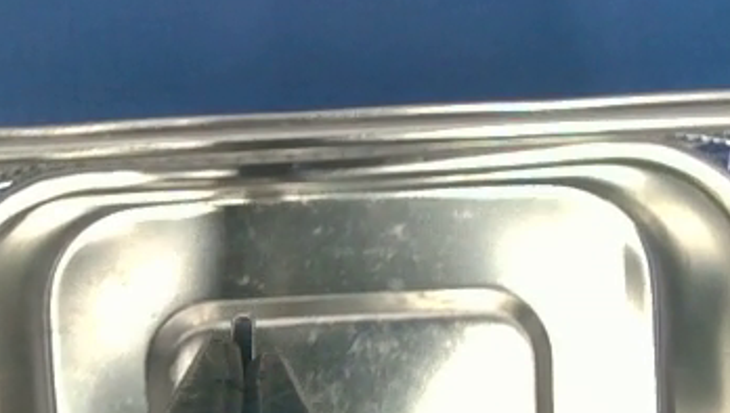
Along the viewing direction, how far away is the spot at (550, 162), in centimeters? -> 18.0 cm
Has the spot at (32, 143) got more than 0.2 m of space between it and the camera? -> no
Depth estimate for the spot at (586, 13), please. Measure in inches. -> 8.7 in
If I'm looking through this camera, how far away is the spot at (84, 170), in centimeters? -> 16.1 cm
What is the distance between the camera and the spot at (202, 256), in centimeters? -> 21.2 cm
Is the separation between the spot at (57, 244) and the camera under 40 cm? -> yes
